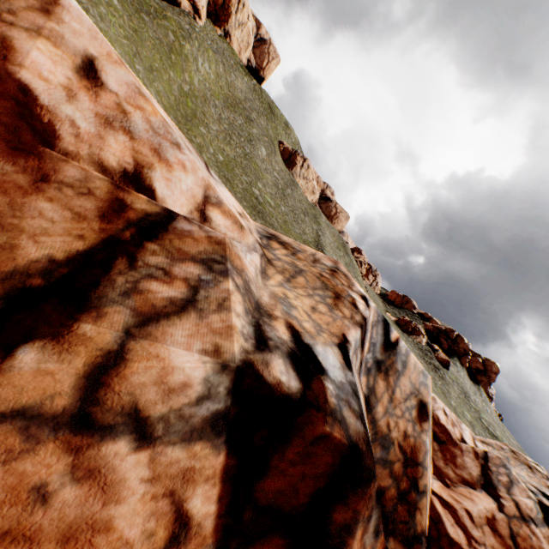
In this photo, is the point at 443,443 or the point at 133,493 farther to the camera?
the point at 443,443

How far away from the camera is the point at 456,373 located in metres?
53.1

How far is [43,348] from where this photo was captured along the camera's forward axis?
2.42m

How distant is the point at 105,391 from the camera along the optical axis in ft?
8.21

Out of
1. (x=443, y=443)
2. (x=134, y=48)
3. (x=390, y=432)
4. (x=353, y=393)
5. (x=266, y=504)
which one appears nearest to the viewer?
(x=266, y=504)

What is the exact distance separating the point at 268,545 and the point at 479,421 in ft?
179

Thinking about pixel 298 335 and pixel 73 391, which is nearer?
pixel 73 391

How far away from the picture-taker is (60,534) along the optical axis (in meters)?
2.20

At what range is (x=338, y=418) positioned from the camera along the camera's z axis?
368 cm

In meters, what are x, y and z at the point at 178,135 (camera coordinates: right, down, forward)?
(-1.58, -2.28, 4.53)

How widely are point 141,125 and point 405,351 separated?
751 centimetres

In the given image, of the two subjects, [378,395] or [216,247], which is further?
[378,395]

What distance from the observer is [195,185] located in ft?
14.7

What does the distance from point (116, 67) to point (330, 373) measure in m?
5.24

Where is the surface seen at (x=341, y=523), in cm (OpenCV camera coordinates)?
(84, 311, 342)

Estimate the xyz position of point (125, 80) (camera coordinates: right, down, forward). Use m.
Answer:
(-2.06, -2.68, 3.79)

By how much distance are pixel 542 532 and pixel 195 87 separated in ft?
146

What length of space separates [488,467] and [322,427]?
13.9 metres

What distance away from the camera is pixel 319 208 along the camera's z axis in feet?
213

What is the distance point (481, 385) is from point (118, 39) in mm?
82292

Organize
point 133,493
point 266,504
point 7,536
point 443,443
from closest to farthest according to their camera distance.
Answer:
point 7,536 → point 133,493 → point 266,504 → point 443,443

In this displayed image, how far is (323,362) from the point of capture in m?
4.19

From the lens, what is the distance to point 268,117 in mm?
68375
